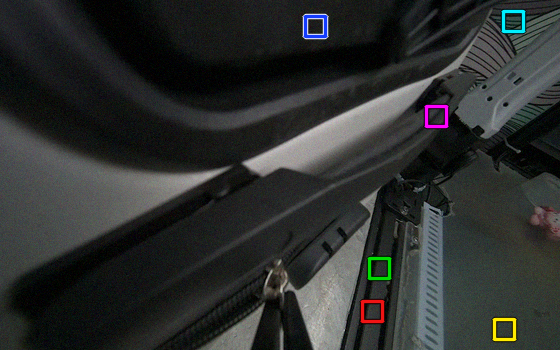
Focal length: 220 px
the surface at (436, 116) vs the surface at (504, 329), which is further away The surface at (504, 329).
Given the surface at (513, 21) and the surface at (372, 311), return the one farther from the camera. The surface at (513, 21).
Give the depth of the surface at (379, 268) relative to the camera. 31.8 centimeters.
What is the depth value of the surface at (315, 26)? 4.5 centimeters.
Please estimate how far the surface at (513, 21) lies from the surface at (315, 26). 66.1 centimeters.
